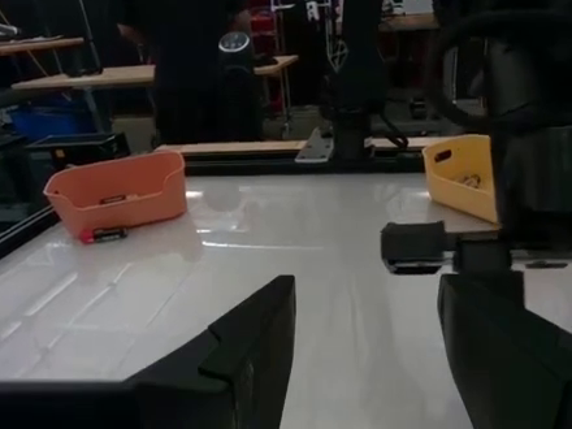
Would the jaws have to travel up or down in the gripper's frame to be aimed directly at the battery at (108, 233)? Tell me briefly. You'd move down.
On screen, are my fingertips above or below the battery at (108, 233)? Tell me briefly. The fingertips appear below the battery at (108, 233) in the shot.
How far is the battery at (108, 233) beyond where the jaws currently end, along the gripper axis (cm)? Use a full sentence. The axial distance from the jaws to the battery at (108, 233) is 34.5 cm.
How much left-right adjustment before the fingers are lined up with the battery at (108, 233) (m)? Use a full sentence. Measured left/right from the fingertips, the battery at (108, 233) sits 0.258 m left.
